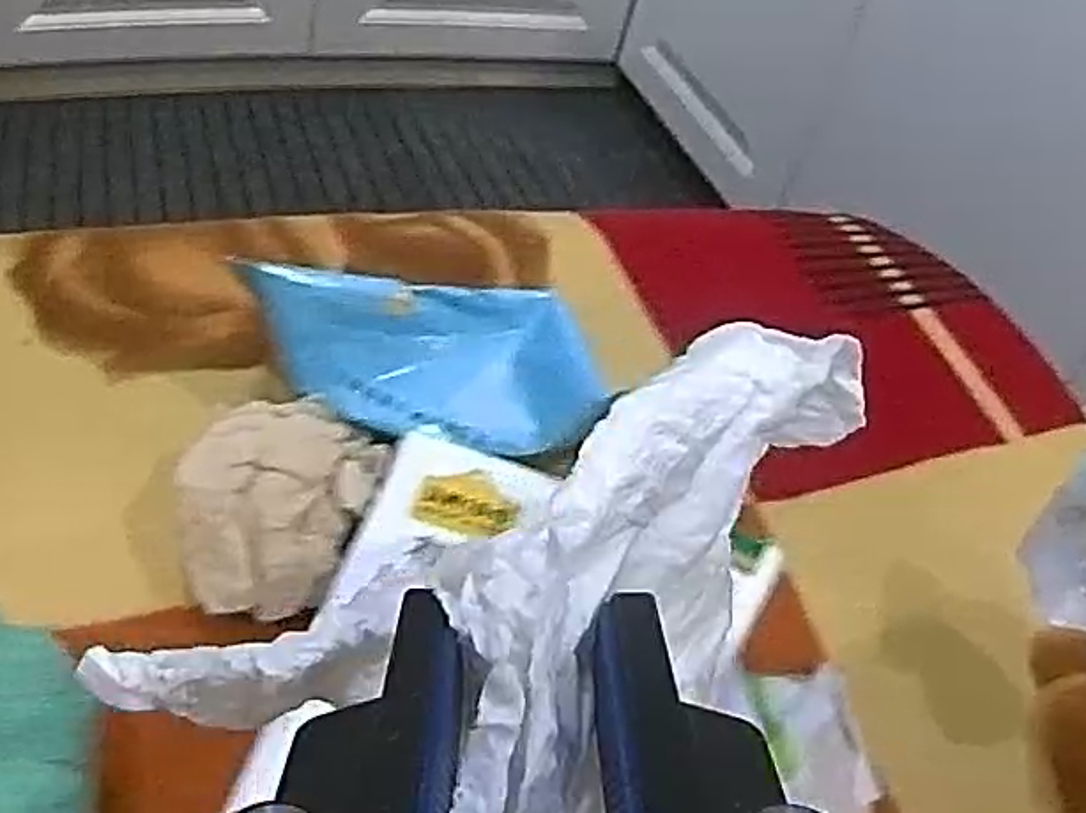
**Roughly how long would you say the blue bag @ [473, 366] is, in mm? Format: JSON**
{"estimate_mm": 87}

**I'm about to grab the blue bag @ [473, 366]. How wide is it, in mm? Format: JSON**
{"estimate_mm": 38}

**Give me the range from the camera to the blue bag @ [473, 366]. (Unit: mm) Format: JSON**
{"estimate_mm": 292}

